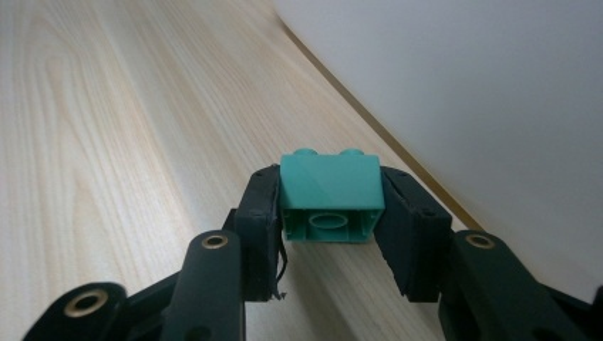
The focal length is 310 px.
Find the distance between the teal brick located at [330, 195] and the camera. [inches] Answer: Somewhere near 3.2 inches.
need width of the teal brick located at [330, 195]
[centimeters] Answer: Approximately 2.7 centimeters.
